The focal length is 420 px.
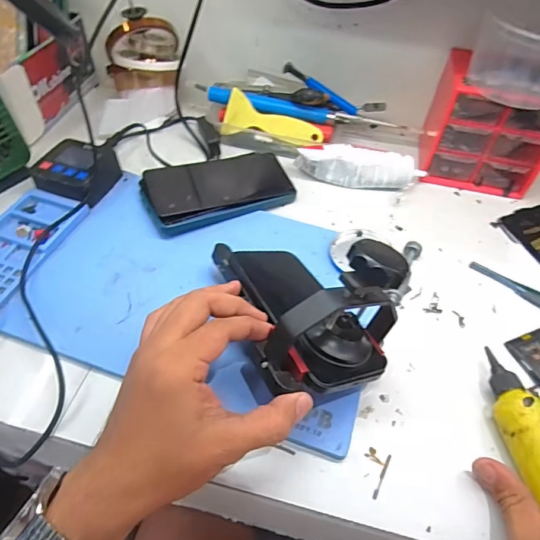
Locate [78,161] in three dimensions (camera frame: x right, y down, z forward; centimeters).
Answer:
(-20.6, -11.7, 45.1)

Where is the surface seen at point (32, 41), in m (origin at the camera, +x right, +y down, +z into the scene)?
(-0.279, -0.269, 0.495)

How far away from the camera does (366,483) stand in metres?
0.296

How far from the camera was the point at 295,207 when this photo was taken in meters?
0.476

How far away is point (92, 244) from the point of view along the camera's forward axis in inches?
16.22

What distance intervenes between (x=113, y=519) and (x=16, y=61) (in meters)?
0.493

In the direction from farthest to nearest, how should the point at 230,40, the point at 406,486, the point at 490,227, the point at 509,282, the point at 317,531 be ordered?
the point at 230,40 → the point at 490,227 → the point at 509,282 → the point at 317,531 → the point at 406,486

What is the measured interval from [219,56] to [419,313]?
0.427m

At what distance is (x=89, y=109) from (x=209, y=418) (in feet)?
1.823

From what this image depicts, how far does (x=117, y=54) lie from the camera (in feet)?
1.698

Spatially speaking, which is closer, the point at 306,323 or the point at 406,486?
the point at 306,323

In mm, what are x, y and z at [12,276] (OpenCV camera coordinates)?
(-233, 6, 380)

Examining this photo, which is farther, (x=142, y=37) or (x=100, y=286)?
(x=142, y=37)

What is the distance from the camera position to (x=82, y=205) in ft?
1.426

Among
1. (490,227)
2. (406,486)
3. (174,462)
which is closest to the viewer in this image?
(174,462)

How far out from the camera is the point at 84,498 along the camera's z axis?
23.5 cm

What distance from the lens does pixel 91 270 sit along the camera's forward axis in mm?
392

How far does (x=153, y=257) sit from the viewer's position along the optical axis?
0.413 meters

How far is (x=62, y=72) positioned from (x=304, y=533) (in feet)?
1.966

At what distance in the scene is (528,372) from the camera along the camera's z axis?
35.3cm

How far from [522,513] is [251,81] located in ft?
1.762

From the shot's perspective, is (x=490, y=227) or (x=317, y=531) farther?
(x=490, y=227)

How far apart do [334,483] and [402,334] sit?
5.59 inches
